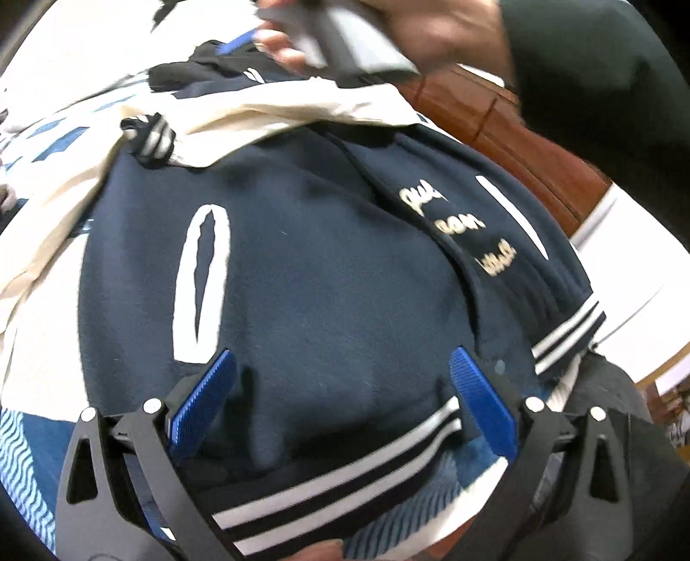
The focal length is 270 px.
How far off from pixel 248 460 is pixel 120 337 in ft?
0.327

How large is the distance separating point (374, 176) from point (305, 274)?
0.484ft

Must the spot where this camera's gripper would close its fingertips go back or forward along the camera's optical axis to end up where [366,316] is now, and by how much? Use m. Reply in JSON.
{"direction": "forward", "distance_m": 0.029}

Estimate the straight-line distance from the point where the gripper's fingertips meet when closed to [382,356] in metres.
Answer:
0.030

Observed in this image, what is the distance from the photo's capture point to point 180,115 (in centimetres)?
22.1

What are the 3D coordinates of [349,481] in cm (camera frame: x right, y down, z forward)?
(0.3, 10.0, 10.5)

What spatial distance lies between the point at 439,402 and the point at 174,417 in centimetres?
14.1

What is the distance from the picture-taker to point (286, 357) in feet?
0.431

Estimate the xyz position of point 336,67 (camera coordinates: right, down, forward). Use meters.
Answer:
(-0.003, -0.087, 0.082)

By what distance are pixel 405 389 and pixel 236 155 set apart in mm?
264

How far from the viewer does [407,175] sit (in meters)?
0.280

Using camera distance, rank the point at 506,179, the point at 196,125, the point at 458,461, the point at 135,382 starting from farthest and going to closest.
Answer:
1. the point at 506,179
2. the point at 196,125
3. the point at 458,461
4. the point at 135,382

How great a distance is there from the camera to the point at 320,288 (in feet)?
0.533

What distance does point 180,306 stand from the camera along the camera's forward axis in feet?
0.440

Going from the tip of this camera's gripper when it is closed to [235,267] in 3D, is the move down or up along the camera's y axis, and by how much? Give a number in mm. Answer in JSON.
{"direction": "up", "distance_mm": 43}

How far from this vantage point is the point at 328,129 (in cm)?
30.2

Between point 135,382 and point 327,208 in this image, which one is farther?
point 327,208

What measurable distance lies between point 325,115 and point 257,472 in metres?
0.349

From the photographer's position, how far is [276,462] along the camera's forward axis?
3.99 inches

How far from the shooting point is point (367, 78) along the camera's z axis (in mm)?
90

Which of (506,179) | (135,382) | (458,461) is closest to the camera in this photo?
(135,382)

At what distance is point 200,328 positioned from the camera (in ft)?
0.427

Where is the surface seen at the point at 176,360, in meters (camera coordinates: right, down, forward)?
(-0.088, 0.042, 0.116)

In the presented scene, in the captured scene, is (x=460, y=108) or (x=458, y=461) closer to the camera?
(x=458, y=461)

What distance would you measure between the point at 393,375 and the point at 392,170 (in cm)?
22.9

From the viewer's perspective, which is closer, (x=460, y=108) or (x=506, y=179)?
(x=506, y=179)

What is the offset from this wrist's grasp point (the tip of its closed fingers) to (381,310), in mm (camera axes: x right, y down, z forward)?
(24, -16, 34)
